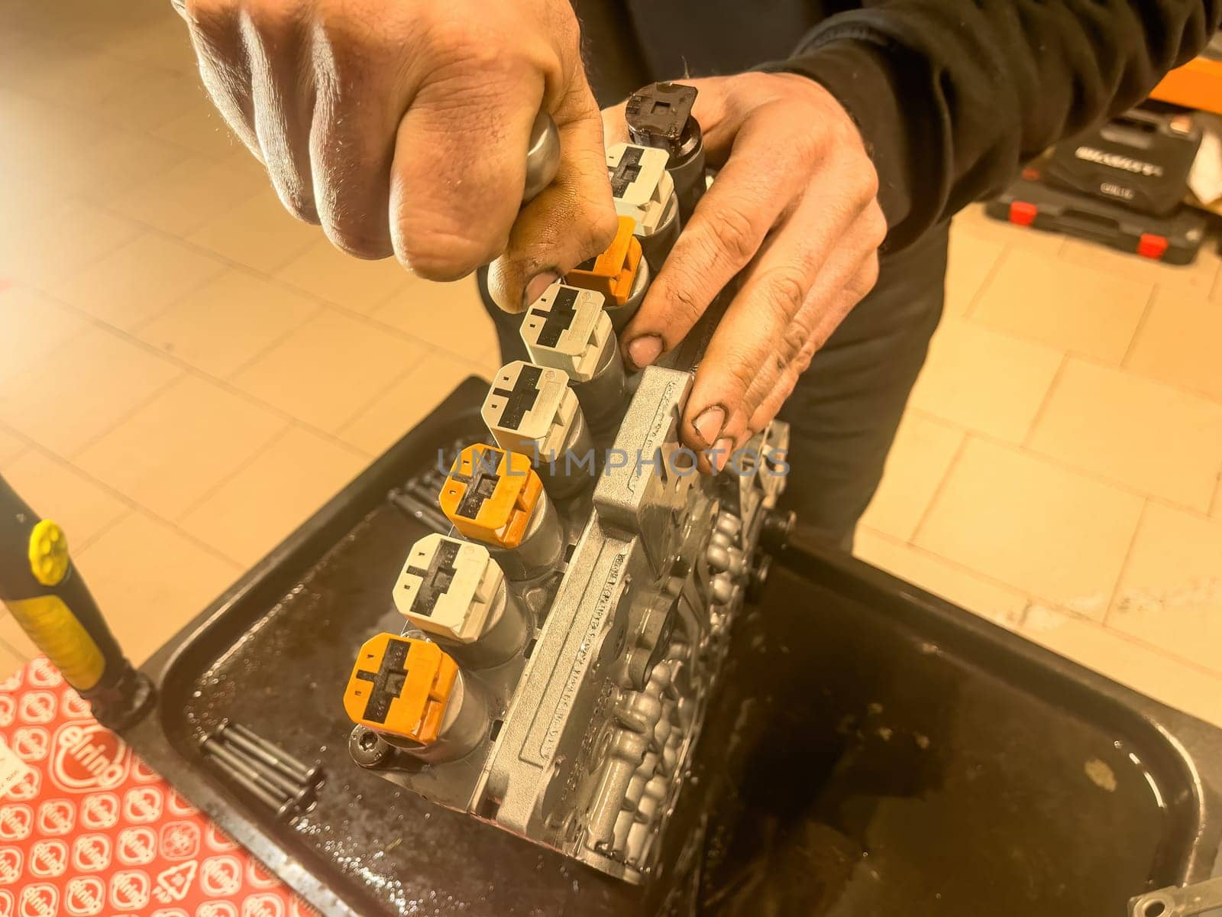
Give me the depth of the orange solenoid connector at pixel 401,688.

32.4 cm

What depth would a depth sensor at the camera report for the metal pin at pixel 270,752?

44.7 cm

Answer this for the image: pixel 782,149 closer to the camera than the white solenoid connector at pixel 578,348? Yes or no?

No

What depth does the camera see pixel 848,390 at?

56.3 cm

What's the range from the camera to pixel 884,686?

44.9 cm

How far does the camera sit from pixel 236,633?

48.8 cm

Taking depth into account, what's the distance between the orange solenoid connector at pixel 401,688 and the metal pin at pixel 270,752?

15.4 cm

